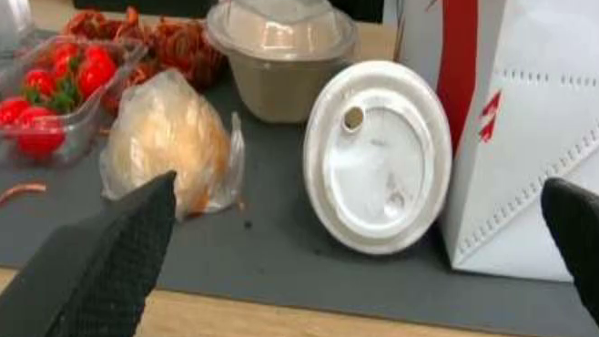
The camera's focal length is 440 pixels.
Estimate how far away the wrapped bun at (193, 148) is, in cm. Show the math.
True size ≈ 9.9 cm
Edge pixels: (113, 125), (242, 163)
Size in pixels = √((242 - 113)² + (163 - 125)²) = 134 px
Depth = focal length · true size / size in pixels = 440 · 9.9 / 134 = 32.5 cm
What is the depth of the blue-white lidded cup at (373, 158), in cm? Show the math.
True size ≈ 9.0 cm
Edge pixels: (302, 158), (451, 158)
Size in pixels = 451 - 302 = 149 px
Depth = focal length · true size / size in pixels = 440 · 9.0 / 149 = 26.6 cm
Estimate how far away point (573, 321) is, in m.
0.244
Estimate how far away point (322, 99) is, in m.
0.268
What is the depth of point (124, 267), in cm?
9.5
